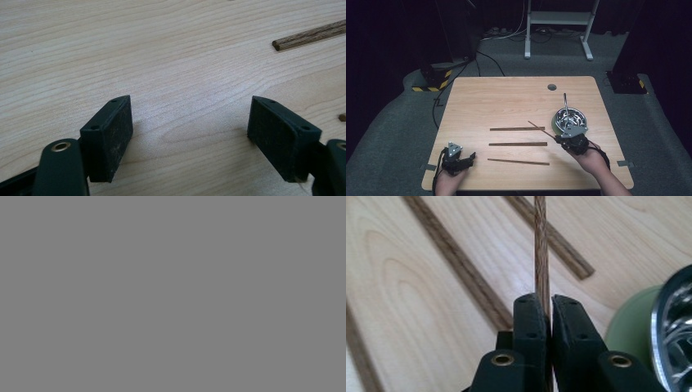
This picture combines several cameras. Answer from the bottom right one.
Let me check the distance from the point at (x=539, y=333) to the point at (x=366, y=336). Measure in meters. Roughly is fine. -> About 0.13 m
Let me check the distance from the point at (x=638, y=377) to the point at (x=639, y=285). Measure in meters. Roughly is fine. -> About 0.17 m
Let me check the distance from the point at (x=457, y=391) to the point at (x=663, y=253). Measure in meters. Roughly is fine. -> About 0.21 m
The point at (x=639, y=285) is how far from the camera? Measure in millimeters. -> About 220 mm
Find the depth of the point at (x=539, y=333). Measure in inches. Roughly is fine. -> About 3 in
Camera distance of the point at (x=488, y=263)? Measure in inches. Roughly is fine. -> About 8 in
